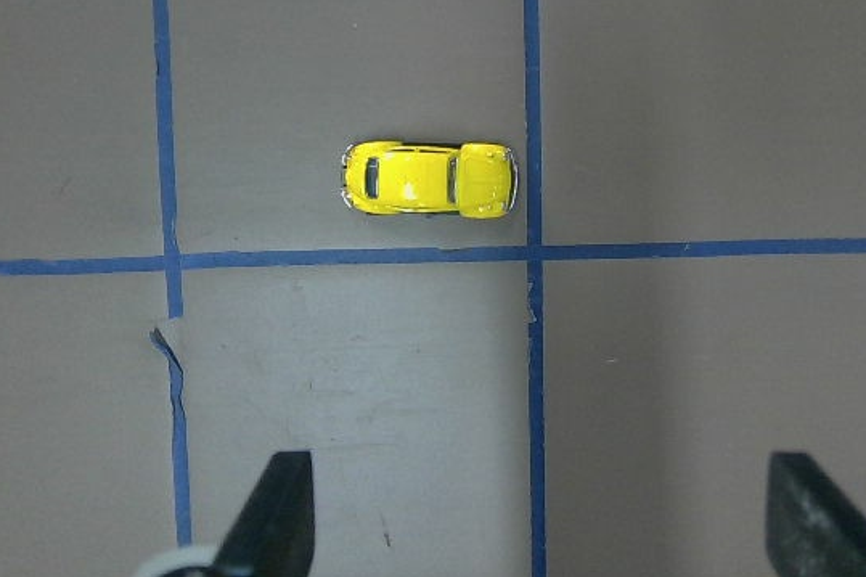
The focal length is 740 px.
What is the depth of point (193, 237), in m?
0.501
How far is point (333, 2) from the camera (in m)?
0.492
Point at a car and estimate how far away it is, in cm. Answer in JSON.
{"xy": [428, 179], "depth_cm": 47.1}
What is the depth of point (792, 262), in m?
0.502
